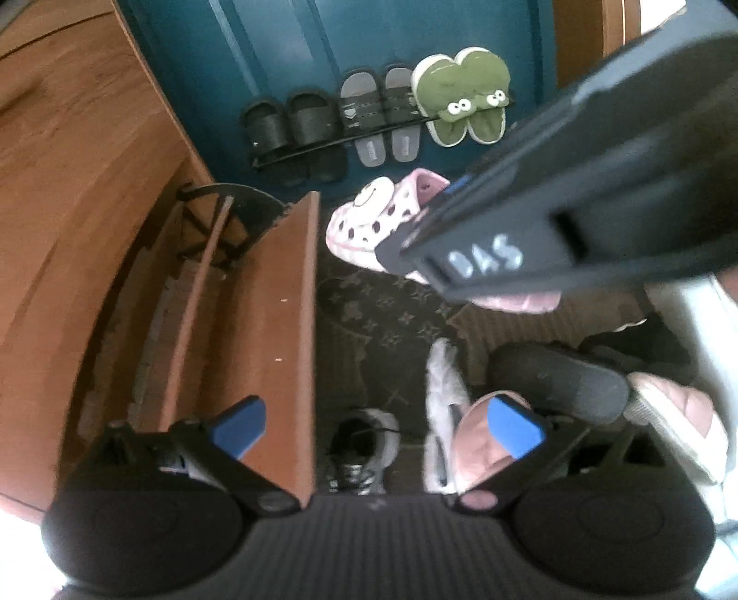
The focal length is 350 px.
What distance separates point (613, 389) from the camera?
1.153ft

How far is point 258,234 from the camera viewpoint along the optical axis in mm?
657

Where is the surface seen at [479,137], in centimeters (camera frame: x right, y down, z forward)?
(26.7, -45.6, 75.6)

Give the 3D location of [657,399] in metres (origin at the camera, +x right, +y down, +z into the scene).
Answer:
(0.380, 0.111, 0.333)

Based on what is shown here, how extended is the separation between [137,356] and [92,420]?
0.157 metres

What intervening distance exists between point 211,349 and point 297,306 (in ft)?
0.865

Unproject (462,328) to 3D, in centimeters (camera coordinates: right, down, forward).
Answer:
(16.0, 2.1, 61.3)

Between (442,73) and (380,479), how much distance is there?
75.4 centimetres

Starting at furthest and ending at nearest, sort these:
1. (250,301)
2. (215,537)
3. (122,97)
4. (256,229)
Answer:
1. (256,229)
2. (250,301)
3. (122,97)
4. (215,537)

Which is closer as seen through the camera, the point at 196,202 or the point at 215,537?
the point at 215,537

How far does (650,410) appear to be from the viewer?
1.134ft

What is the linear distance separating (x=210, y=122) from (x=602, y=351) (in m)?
0.945

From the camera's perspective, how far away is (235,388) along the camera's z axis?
46.2 cm

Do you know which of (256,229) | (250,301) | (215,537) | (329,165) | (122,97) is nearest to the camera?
(215,537)

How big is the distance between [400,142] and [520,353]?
59.2 cm

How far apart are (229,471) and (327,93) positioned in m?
0.819

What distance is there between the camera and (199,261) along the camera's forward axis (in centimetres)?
67.2

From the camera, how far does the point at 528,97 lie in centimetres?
67.9

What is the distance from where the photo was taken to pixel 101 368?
33.8 centimetres

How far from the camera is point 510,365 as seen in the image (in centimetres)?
48.2

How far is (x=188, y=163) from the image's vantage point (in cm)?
50.0

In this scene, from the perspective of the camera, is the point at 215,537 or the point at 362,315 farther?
the point at 362,315

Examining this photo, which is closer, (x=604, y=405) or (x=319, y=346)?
(x=604, y=405)
